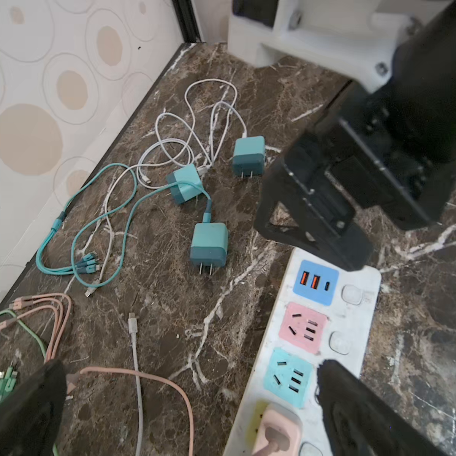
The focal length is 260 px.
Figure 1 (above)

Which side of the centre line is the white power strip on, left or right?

right

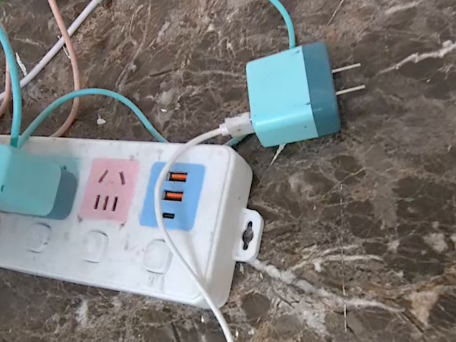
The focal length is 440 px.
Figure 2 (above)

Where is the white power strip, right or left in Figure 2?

left

